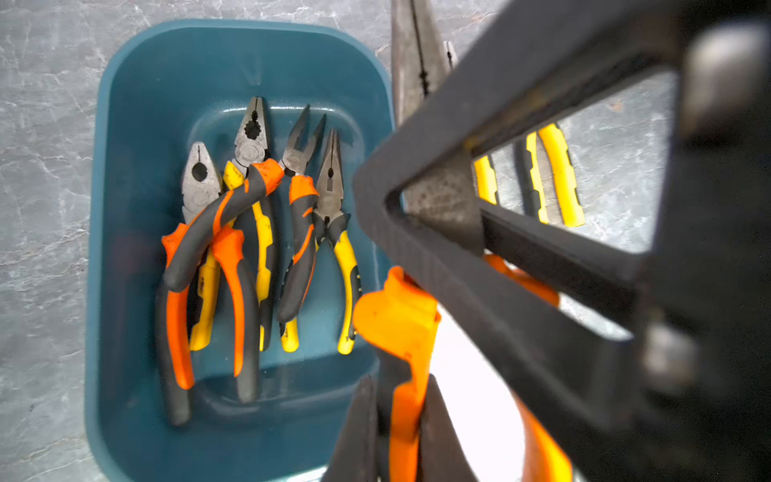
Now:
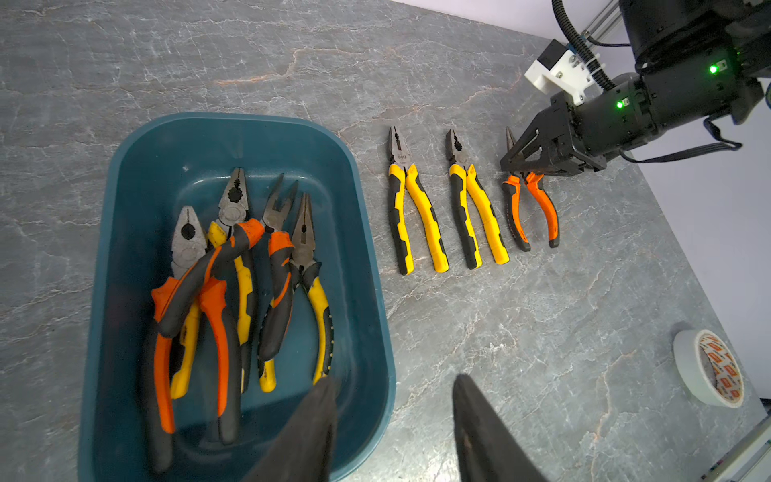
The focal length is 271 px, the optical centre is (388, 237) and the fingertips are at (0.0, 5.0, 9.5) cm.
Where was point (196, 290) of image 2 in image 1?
[204, 239]
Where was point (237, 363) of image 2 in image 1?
[255, 320]
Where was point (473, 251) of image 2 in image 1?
[537, 208]
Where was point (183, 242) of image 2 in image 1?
[194, 184]
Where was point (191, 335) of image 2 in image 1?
[209, 286]
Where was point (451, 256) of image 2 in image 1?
[507, 212]
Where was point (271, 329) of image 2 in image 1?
[290, 287]
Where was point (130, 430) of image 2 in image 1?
[144, 381]
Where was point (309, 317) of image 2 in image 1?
[335, 275]
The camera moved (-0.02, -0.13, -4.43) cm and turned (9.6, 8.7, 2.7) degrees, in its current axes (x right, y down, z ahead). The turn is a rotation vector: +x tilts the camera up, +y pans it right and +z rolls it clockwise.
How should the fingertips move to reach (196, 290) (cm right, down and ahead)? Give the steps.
In image 1: (204, 239)
Lens distortion: small
With the camera's turn undone = (204, 239) rotated by (-9.6, -8.7, -2.7) degrees = (133, 299)
Parallax in x = 133 − 196 = -63 px
Pixels from centre = 133 − 388 = -255 px
Depth = (focal length × move right − pixels from centre × move ahead) / parallax = (271 × (-0.02) − (-255) × (-4.43)) / (-63) = (-5.42 − 1129.65) / (-63) = -1135.07 / (-63) = 18.0 cm
Right of the camera ≈ -12.8 cm
Down from the camera ≈ 3.3 cm
From the fingertips = (right, down, depth) − fingertips = (-12.8, 3.3, 18.0) − (0.0, 5.0, 9.5) = (-12.8, -1.7, 8.5) cm
Would the fingertips close on that exact spot? no
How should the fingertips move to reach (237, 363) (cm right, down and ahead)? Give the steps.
In image 1: (255, 320)
Lens distortion: small
With the camera's turn undone = (255, 320) rotated by (-9.6, -8.7, -2.7) degrees = (192, 393)
Parallax in x = 192 − 237 = -45 px
Pixels from centre = 192 − 388 = -196 px
Depth = (focal length × move right − pixels from centre × move ahead) / parallax = (271 × (-0.02) − (-196) × (-4.43)) / (-45) = (-5.42 − 868.28) / (-45) = -873.7 / (-45) = 19.4 cm
Right of the camera ≈ -10.9 cm
Down from the camera ≈ 8.4 cm
From the fingertips = (right, down, depth) − fingertips = (-10.9, 8.4, 19.4) − (0.0, 5.0, 9.5) = (-10.9, 3.4, 9.9) cm
Would the fingertips close on that exact spot? no
